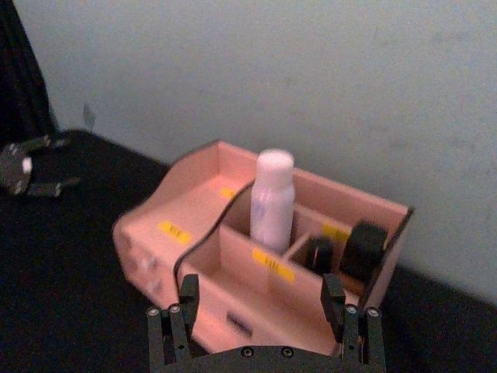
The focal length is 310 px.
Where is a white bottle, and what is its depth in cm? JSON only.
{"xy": [273, 190], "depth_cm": 28.9}
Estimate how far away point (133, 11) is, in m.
0.550
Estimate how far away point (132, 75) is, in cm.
63.5
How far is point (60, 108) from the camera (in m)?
0.913
